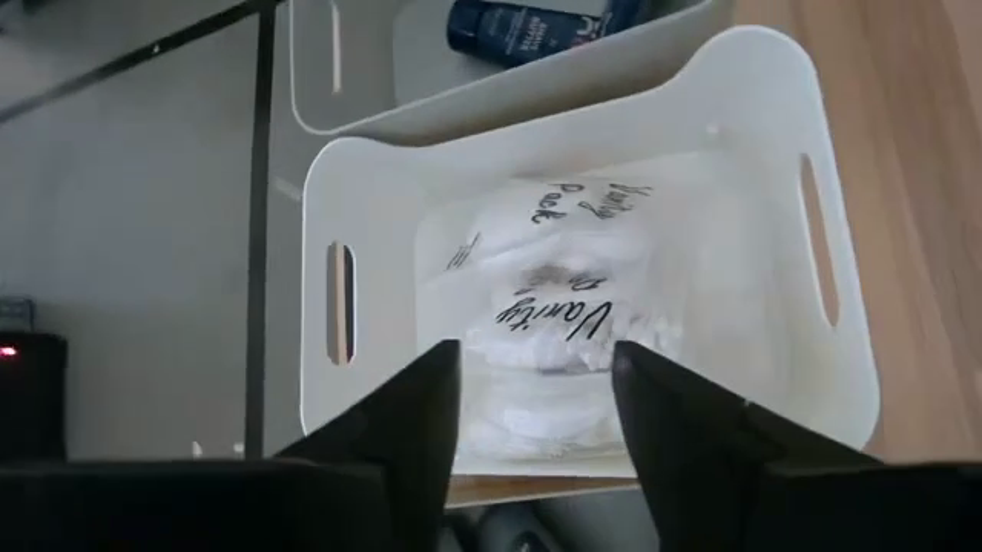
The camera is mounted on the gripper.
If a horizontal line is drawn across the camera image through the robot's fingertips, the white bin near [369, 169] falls above it.
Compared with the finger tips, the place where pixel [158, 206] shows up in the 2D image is higher.
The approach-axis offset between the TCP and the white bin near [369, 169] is 14 cm.
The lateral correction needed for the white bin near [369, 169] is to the left.
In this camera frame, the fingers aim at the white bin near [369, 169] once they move up.
